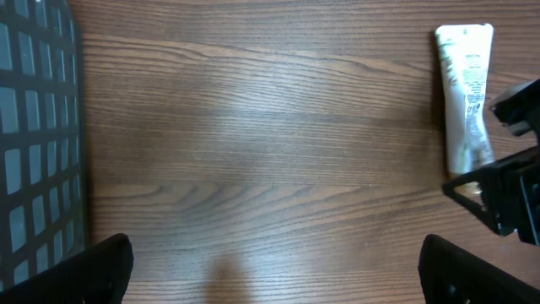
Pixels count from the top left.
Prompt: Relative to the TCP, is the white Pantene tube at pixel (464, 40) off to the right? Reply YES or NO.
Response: YES.

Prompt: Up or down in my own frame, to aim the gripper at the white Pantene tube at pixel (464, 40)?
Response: Up.

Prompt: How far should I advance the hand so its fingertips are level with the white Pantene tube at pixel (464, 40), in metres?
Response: About 0.287 m.

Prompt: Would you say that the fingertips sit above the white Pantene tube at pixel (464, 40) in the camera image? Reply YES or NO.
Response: NO.

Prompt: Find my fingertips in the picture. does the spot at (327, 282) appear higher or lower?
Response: Lower.

